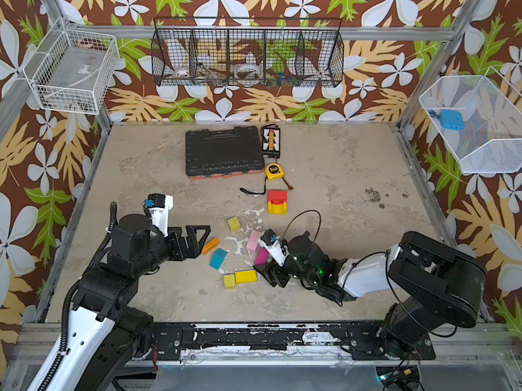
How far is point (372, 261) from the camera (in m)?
0.571
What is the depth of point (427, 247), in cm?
50.1
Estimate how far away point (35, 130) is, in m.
0.838
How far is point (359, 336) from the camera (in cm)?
76.6
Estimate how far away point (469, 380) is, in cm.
71.6
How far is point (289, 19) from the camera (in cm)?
93.1
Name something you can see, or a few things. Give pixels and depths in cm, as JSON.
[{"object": "orange bar block", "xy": [214, 244], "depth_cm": 89.5}, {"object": "yellow tape measure", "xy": [274, 171], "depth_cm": 104.9}, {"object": "black wire basket", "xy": [193, 52], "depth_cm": 98.8}, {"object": "white mesh basket", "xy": [501, 131], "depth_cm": 78.8}, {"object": "white wire basket", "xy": [71, 70], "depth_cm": 87.3}, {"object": "blue object in basket", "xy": [450, 118], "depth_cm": 87.7}]
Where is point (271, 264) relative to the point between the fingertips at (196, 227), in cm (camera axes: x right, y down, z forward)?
18.4, 10.5, 4.8
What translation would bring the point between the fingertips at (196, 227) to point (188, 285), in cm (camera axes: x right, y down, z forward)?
-3.7, 18.4, 11.0
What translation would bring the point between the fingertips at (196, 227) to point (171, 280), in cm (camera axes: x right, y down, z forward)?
-8.4, 17.3, 11.3
